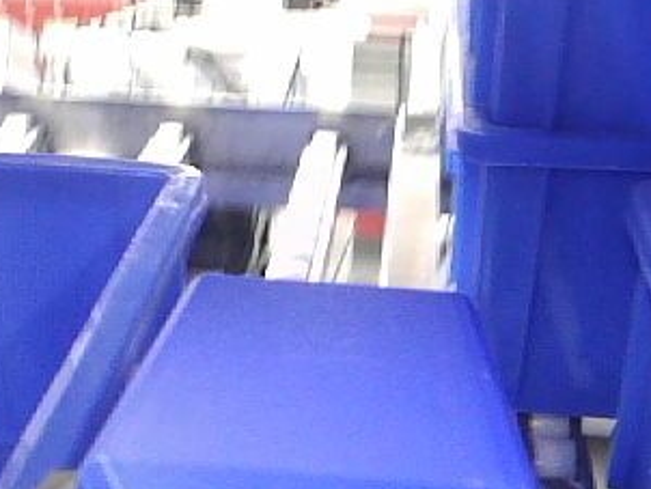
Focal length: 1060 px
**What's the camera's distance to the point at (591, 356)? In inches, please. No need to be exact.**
Roughly 23 in from the viewpoint.

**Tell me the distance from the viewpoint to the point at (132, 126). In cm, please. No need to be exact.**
102 cm.

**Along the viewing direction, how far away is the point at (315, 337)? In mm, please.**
The depth is 140 mm.

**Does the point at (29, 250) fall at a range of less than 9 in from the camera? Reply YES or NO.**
NO

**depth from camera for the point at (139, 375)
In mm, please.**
The camera is 124 mm from the point at (139, 375).

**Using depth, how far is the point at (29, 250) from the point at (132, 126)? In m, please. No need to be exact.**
Around 0.51 m.

